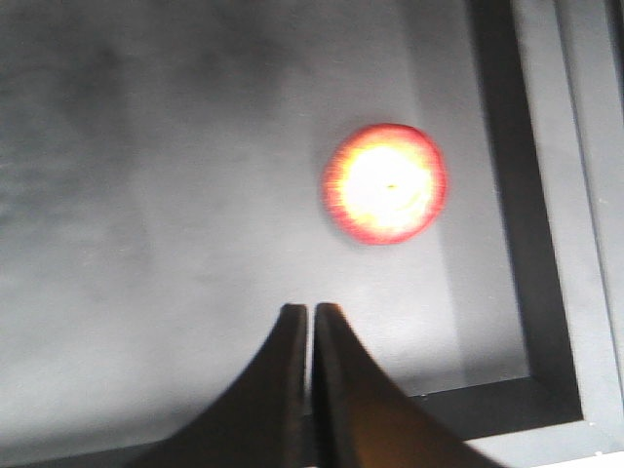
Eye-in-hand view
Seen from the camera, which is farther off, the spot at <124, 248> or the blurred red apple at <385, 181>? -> the spot at <124, 248>
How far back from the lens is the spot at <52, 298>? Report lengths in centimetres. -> Approximately 36.9 cm.
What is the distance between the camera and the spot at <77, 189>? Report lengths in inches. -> That's 14.2 in.
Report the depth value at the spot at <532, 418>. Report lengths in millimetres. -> Its depth is about 307 mm.
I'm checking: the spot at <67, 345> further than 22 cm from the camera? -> Yep.
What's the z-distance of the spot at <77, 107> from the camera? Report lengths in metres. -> Roughly 0.356 m from the viewpoint.
